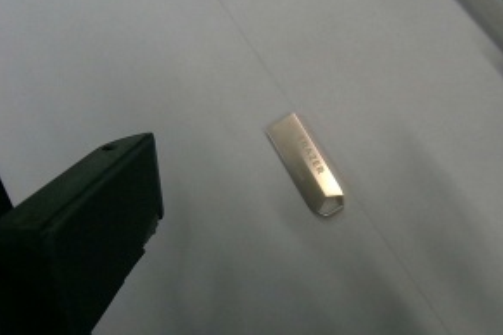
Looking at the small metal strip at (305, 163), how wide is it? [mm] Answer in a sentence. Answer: In reality, the small metal strip at (305, 163) is 14 mm wide.
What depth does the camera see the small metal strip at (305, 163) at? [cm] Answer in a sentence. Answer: In this image, the depth of the small metal strip at (305, 163) is roughly 13.5 cm.
